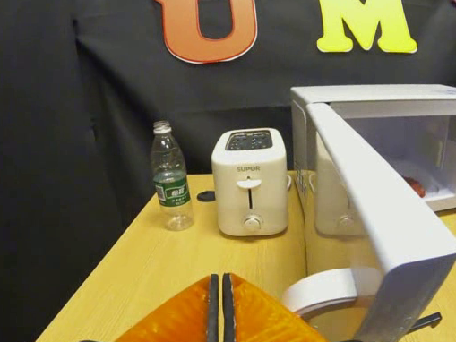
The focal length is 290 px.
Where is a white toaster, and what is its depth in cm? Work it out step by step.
Position in the image: (250, 155)
Endpoints: (214, 185), (288, 179)
Size in pixels = √((288 - 214)² + (185 - 179)²) = 74 px
True size ≈ 12.4 cm
Distance = focal length · true size / size in pixels = 290 · 12.4 / 74 = 48.6 cm
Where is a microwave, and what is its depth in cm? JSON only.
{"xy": [400, 146], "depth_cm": 63.1}
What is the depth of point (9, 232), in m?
0.57
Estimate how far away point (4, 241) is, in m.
0.56
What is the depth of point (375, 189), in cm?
12.8
